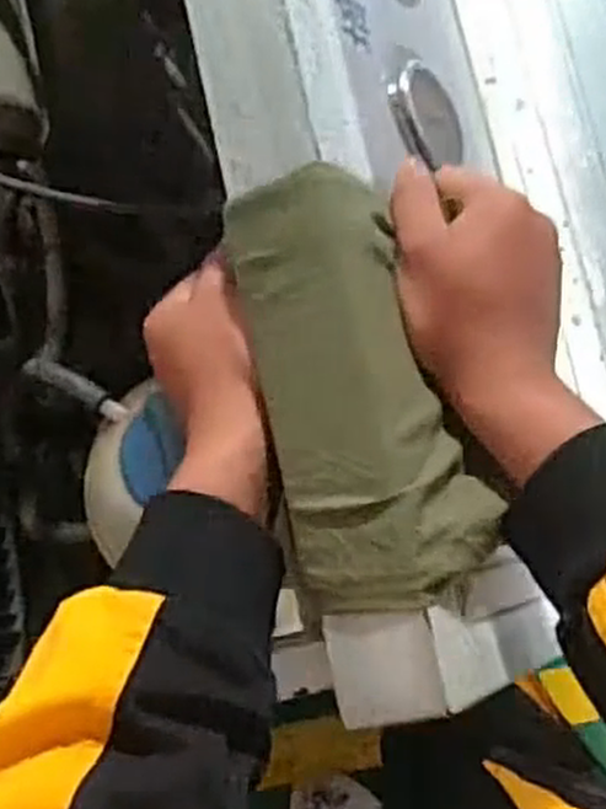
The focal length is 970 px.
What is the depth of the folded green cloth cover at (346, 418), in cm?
40.3
